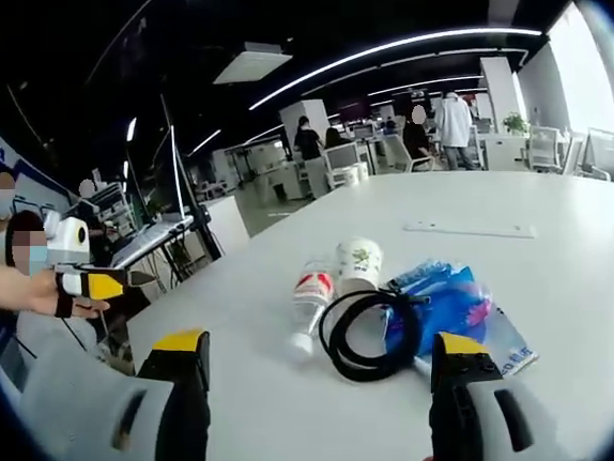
Query: Please check if the paper cup near x=359, y=255's width goes beyond 3 cm. Answer yes or no.
Result: Yes.
Query: How far off is the paper cup near x=359, y=255 from whoever took this picture? Report lengths in cm.
Result: Around 30.8 cm.
